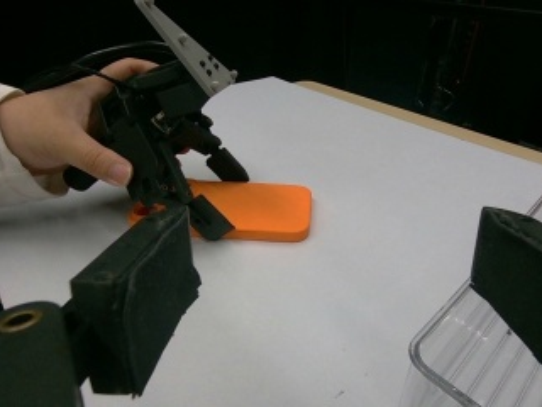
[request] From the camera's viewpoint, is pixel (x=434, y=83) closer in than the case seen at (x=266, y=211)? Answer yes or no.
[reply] No
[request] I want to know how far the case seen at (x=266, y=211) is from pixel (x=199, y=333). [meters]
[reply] ~0.12 m
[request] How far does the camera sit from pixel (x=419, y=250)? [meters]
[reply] 0.29 m or so.
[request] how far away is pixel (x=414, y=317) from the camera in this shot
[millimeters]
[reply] Roughly 231 mm from the viewpoint.
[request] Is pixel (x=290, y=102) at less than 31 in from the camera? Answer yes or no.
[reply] Yes
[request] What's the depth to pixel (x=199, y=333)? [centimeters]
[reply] I'd estimate 23 cm.
